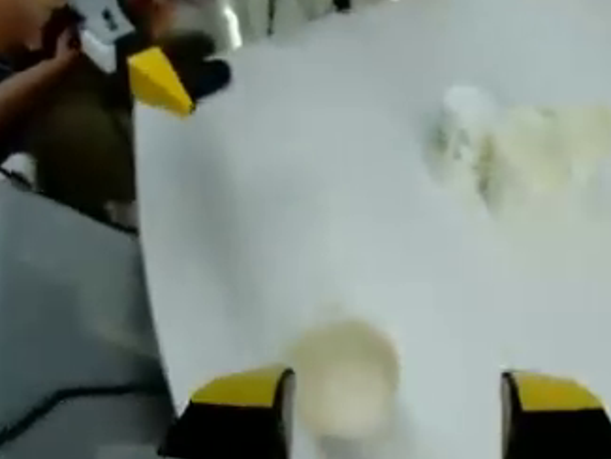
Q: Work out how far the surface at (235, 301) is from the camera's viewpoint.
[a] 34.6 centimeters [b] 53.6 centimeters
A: [a]
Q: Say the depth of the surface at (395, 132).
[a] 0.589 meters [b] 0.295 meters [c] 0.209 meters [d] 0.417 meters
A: [d]
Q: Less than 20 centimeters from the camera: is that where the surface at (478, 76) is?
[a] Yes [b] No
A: [b]
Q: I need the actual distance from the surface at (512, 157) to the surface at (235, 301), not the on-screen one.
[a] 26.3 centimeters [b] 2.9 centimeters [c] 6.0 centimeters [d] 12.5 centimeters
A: [a]
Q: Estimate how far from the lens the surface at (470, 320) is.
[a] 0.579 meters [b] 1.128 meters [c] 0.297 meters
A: [c]
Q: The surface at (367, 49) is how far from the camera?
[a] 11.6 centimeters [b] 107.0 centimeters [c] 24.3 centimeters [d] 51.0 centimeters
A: [d]
